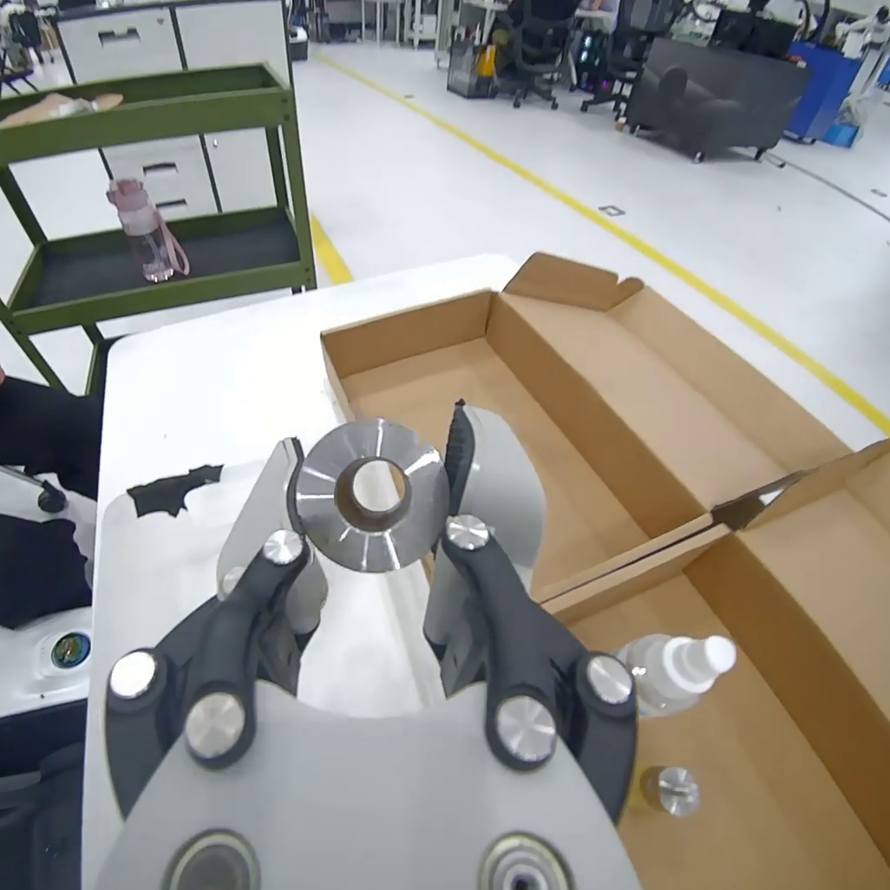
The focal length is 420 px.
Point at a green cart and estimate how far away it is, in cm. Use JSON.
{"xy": [114, 124], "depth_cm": 63.3}
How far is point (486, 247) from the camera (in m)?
1.755
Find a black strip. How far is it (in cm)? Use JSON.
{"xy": [173, 489], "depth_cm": 28.8}
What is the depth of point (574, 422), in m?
0.401
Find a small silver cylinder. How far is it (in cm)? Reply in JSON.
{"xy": [671, 789], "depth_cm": 20.7}
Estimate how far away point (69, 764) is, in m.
0.522
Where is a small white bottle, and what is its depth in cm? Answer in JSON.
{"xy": [668, 668], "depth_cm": 19.0}
